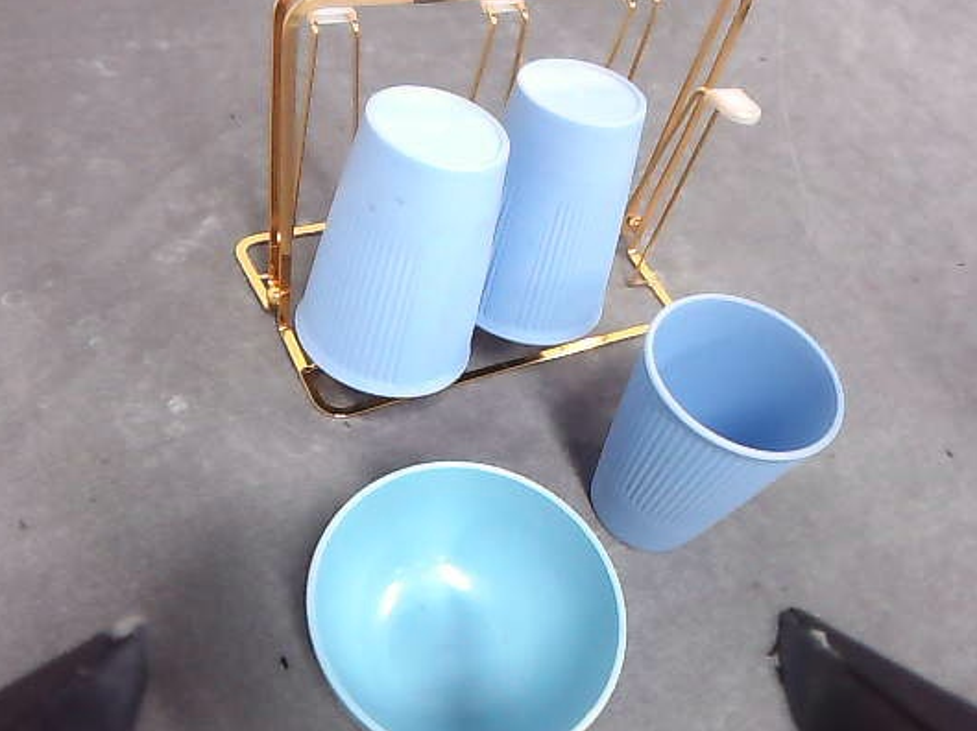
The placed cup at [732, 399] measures 77 mm across.
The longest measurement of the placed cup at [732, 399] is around 117 mm.
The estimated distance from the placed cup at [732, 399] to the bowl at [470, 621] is 158 mm.
